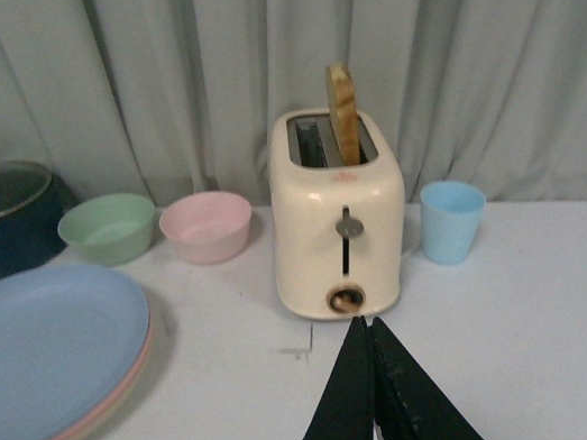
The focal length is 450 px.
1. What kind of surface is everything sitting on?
Everything is sitting on a plain white surface.
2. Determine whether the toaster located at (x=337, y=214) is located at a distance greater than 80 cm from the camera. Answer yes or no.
No
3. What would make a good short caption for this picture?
Cream toaster among pastel dishes
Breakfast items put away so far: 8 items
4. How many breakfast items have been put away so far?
8 items
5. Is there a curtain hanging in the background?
Yes, a pale curtain hangs across the back.
